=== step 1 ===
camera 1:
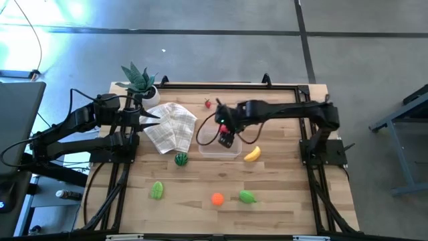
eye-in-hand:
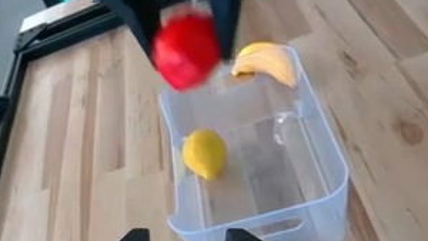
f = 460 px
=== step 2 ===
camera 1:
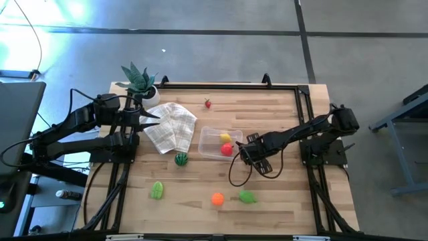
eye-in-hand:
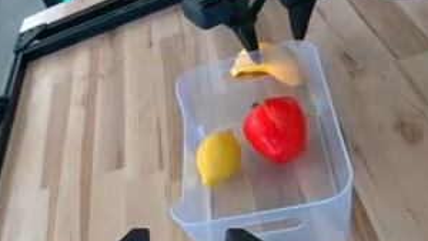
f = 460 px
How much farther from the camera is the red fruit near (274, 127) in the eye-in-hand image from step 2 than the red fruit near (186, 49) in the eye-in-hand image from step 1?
99 mm

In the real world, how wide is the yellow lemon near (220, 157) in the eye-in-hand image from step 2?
Approx. 47 mm

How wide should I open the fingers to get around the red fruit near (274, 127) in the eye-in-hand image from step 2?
Approx. 60 mm

